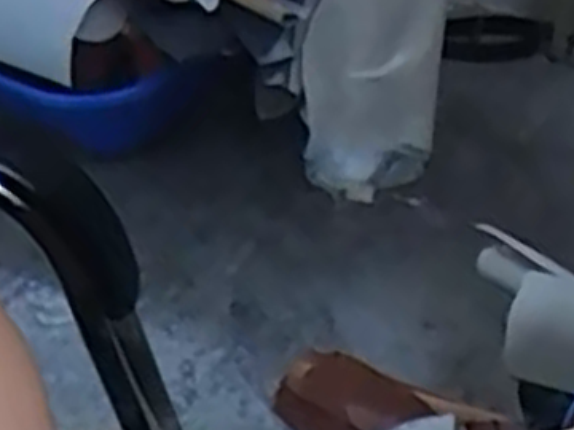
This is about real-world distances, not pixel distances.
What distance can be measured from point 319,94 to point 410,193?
0.570 feet

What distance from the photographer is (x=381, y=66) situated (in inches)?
52.50

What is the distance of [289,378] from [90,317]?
60.3 centimetres

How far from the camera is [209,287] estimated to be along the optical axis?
131.4 centimetres

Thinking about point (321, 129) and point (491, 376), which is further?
point (321, 129)

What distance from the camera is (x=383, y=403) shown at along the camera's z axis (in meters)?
1.07

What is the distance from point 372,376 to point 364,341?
142 mm

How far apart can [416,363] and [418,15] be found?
0.42 m

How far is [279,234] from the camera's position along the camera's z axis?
1.37 metres

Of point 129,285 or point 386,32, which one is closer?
point 129,285

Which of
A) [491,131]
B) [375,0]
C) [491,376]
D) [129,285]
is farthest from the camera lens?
[491,131]

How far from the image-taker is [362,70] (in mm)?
1347

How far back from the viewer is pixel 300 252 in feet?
4.42

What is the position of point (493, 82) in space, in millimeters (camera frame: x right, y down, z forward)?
(299, -193, 1556)

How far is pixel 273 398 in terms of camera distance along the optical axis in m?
1.16

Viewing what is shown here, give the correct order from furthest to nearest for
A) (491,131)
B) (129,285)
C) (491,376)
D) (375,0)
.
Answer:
(491,131), (375,0), (491,376), (129,285)

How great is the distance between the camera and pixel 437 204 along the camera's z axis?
1.39 metres

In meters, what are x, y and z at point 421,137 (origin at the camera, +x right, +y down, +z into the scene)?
(0.174, -0.100, 1.399)

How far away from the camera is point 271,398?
1.16 metres

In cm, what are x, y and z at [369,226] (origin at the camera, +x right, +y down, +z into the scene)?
(10.3, 1.5, 136.2)

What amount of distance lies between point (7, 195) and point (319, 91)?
34.61 inches

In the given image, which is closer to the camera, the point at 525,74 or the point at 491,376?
the point at 491,376

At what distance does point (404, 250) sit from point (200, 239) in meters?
0.25
